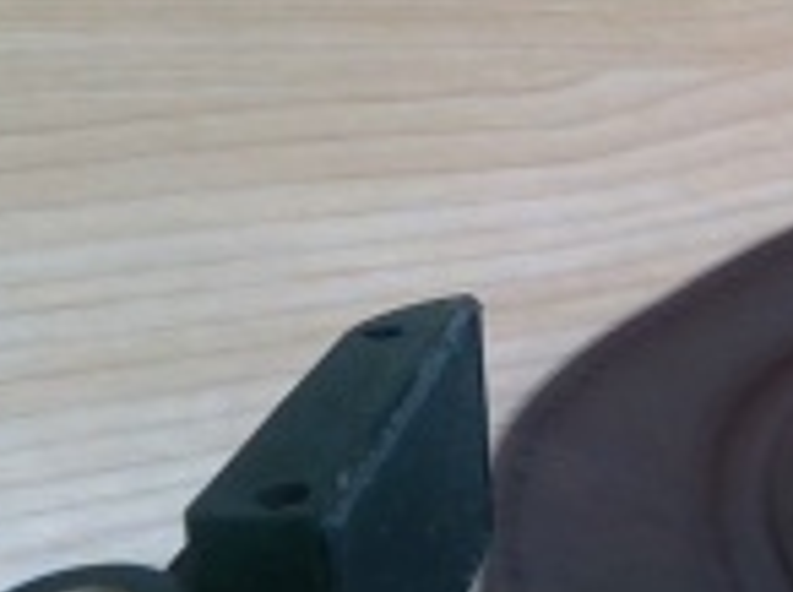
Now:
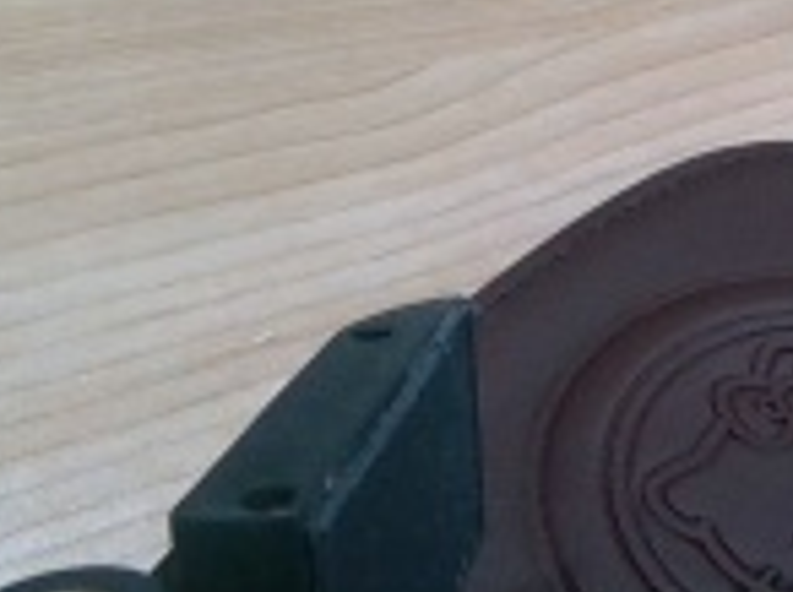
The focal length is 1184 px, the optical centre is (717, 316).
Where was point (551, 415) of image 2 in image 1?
[721, 424]
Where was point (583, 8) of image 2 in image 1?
[742, 42]
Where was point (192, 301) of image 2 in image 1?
[371, 265]
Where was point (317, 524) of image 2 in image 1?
on the gripper
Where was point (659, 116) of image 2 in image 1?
out of view
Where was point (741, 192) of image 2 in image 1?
out of view
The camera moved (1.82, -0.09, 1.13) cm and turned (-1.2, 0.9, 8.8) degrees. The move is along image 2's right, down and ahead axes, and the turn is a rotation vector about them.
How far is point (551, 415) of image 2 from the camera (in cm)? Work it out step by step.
In image 1: (721, 424)
Lens distortion: small
Corrected for the turn = (721, 424) rotated by (1.2, -0.9, -8.8) degrees = (717, 399)
Shift in x = 717 - 551 = 166 px
Pixels from centre = 717 - 717 = 0 px
Depth = (focal length · move right - pixels from centre · move ahead) / shift = (1184 · 1.82 - 0 · 1.13) / 166 = (2154.88 - 0) / 166 = 2154.88 / 166 = 13.0 cm
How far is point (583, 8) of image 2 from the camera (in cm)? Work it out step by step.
In image 1: (742, 42)
Lens distortion: small
Corrected for the turn = (742, 42) rotated by (1.2, -0.9, -8.8) degrees = (679, 17)
Shift in x = 679 - 583 = 96 px
Pixels from centre = 679 - 717 = -38 px
Depth = (focal length · move right - pixels from centre · move ahead) / shift = (1184 · 1.82 - (-38) · 1.13) / 96 = (2154.88 - (-42.94)) / 96 = 2197.82 / 96 = 22.9 cm
